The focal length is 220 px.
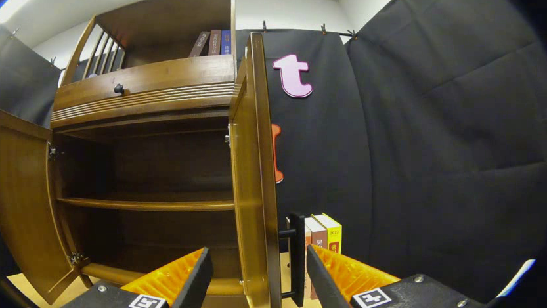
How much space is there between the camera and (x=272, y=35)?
109.2 cm

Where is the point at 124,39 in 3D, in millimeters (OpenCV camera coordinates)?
(-711, -636, 682)

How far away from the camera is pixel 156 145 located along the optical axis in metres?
0.772

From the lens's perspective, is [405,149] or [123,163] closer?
[123,163]

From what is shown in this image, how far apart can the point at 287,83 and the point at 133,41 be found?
847mm

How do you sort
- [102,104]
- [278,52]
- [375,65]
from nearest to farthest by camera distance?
[102,104] → [375,65] → [278,52]

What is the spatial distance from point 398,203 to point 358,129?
1.564 ft

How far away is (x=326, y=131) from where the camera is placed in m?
1.036

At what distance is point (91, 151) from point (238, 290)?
0.763 meters

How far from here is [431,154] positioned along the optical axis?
0.699 m

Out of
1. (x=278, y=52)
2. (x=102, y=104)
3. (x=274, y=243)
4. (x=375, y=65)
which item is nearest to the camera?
(x=274, y=243)

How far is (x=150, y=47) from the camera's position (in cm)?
80.7

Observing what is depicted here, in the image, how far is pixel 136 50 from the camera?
79.8 centimetres

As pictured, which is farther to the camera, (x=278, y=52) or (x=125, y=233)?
(x=278, y=52)

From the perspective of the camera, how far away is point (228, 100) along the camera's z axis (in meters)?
0.435

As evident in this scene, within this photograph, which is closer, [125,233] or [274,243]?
[274,243]

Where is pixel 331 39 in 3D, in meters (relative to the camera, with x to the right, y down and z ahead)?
(0.384, -0.812, 1.115)

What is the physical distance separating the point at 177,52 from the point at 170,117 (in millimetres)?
636

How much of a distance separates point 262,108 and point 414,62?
37.70 inches

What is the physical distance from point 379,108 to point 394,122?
0.414 feet

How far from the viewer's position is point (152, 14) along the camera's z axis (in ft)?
1.857

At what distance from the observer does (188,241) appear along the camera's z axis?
2.538 ft

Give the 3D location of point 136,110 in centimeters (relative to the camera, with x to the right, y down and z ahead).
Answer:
(-32.2, -11.6, 41.0)
